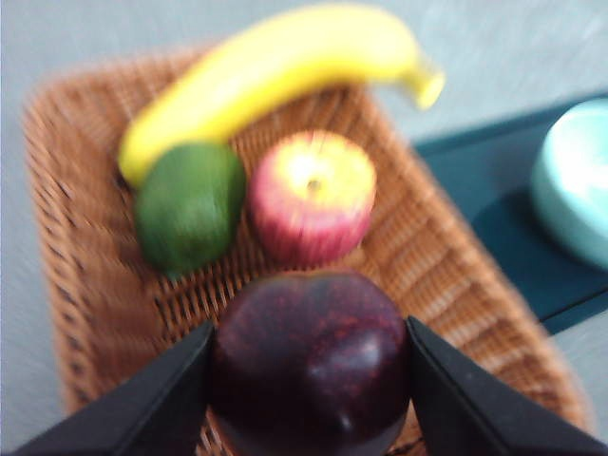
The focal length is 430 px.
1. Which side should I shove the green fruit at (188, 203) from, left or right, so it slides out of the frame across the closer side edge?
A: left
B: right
B
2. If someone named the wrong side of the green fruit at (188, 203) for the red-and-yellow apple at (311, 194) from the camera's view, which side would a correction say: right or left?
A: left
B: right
B
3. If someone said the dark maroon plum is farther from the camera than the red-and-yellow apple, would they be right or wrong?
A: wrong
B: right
A
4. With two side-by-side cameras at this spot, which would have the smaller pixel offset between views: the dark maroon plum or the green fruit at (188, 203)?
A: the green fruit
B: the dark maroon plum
A
